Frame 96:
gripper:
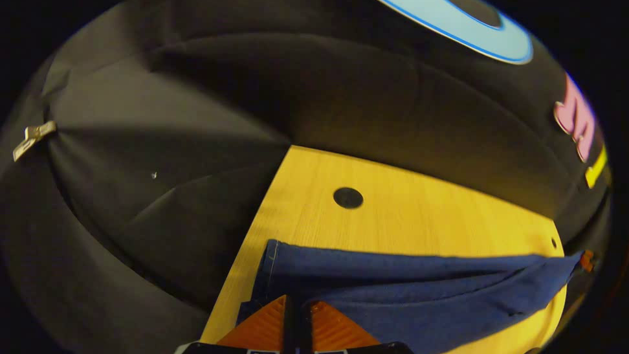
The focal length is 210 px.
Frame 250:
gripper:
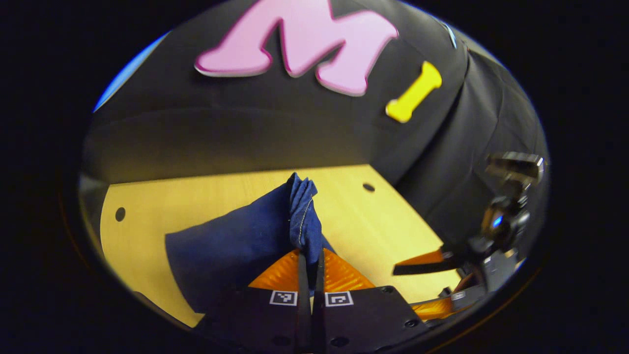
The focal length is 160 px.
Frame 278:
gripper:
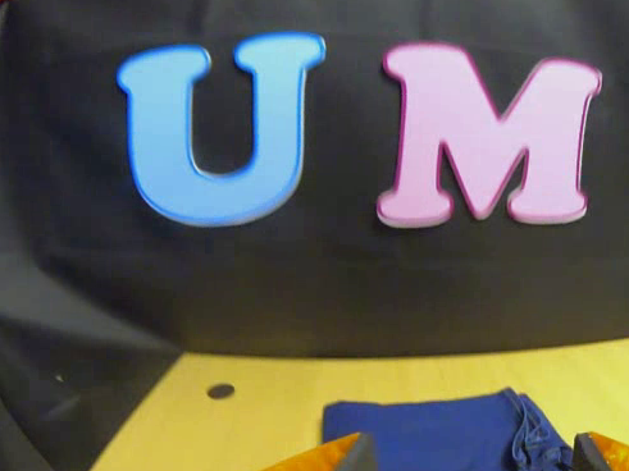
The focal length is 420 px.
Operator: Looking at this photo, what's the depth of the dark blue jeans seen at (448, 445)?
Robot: Looks like 497 millimetres.
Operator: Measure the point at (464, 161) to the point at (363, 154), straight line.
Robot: My estimate is 147 millimetres.
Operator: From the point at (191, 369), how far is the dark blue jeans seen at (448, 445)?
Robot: It comes to 560 millimetres.
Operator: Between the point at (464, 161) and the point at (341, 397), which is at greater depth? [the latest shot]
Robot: That would be the point at (341, 397).
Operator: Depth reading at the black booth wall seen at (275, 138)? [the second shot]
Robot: I'd estimate 327 millimetres.
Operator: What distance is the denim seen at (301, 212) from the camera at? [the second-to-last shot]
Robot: It's roughly 138 millimetres from the lens.
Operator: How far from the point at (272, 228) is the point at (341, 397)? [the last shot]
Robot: Estimated: 350 millimetres.
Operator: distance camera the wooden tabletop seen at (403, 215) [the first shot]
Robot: Depth: 337 millimetres.
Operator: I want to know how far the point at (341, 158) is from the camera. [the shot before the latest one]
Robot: Depth: 507 millimetres.
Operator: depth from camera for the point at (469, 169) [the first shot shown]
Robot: The camera is 352 millimetres from the point at (469, 169).
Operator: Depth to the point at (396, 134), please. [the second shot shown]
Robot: Around 472 millimetres.
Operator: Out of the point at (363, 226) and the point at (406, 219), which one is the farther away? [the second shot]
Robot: The point at (406, 219) is the farther one.
